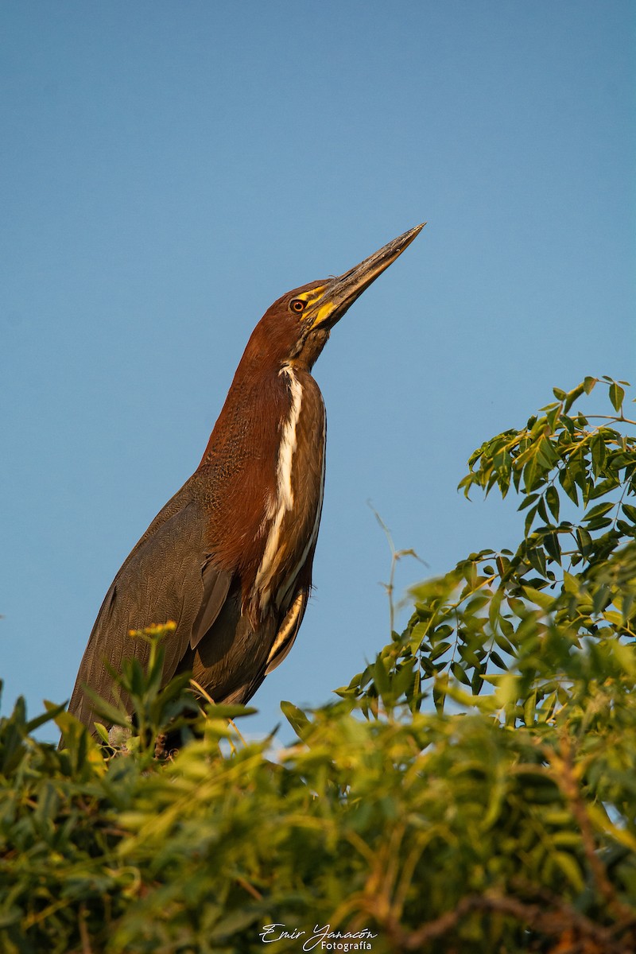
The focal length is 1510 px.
* **the rufescent tiger-heron @ (237, 515) depth estimate:** 44 inches
